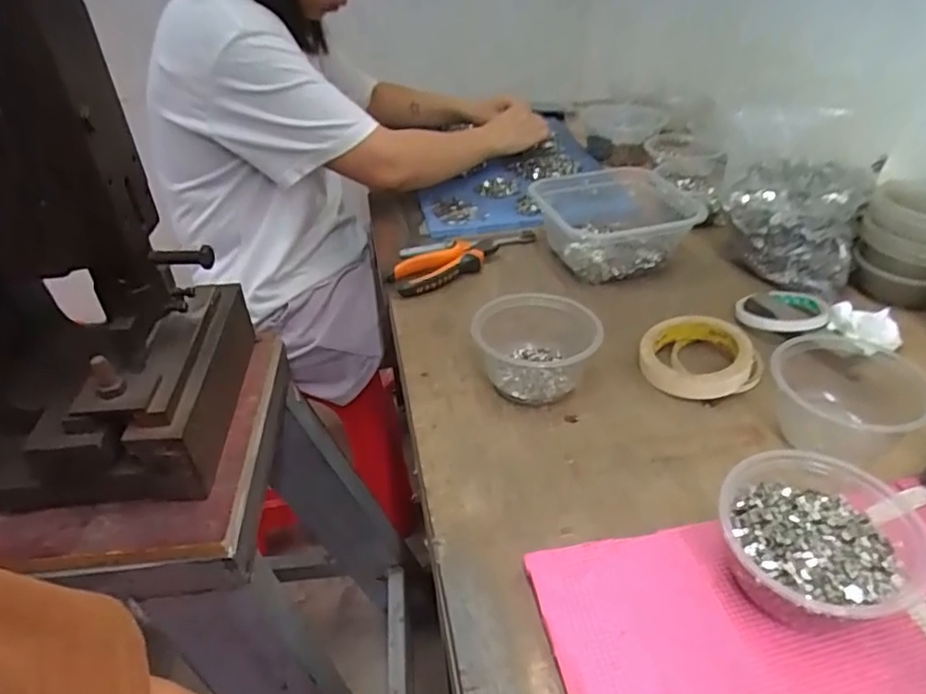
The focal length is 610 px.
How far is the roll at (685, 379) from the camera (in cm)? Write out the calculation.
Opposite edges: (638, 362), (761, 362)
Actual size parallel to the image plane ≈ 11.7 cm
Size in pixels = 761 − 638 = 123 px
Depth = focal length × actual size ÷ size in pixels = 610 × 11.7 ÷ 123 = 58.0 cm
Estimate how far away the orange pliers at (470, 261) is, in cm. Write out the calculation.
Opposite edges: (388, 281), (534, 233)
Actual size parallel to the image plane ≈ 19.2 cm
Size in pixels = √((534 − 388)² + (281 − 233)²) = 154 px
Depth = focal length × actual size ÷ size in pixels = 610 × 19.2 ÷ 154 = 76.1 cm
